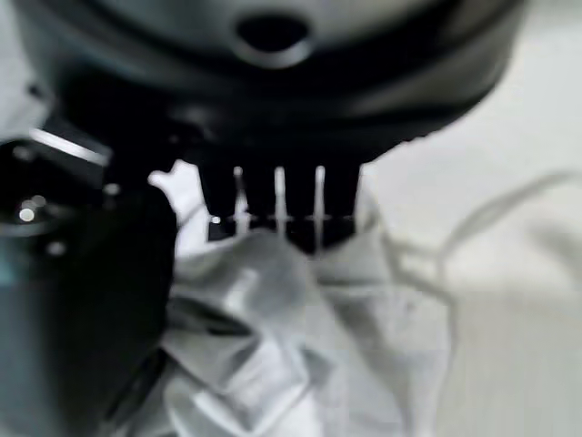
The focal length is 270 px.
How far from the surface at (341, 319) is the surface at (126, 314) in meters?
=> roughly 0.065m
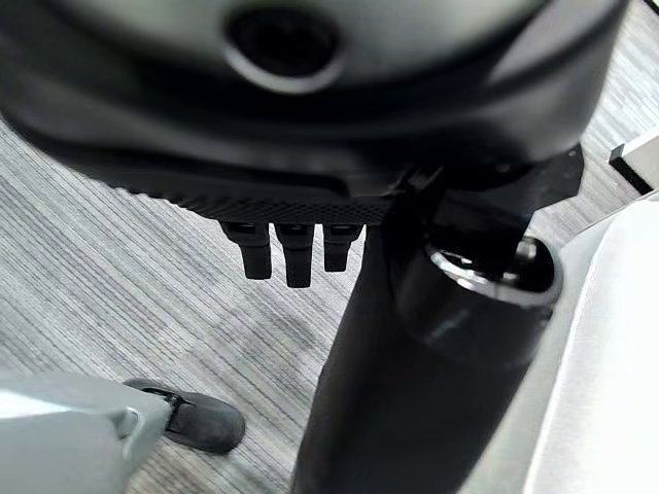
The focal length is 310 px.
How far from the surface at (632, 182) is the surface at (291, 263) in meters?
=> roughly 1.049m
